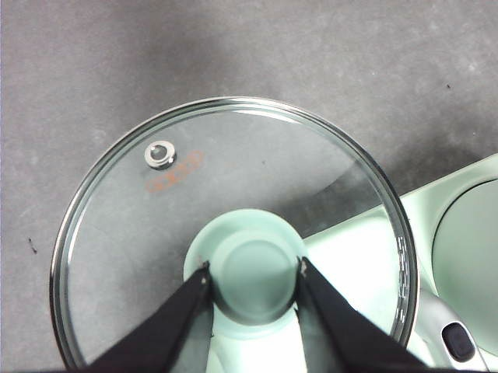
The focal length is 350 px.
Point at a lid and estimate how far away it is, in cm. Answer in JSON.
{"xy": [128, 246], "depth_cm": 34.0}
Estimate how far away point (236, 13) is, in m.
0.39
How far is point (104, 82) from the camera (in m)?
0.36
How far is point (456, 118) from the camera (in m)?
0.39
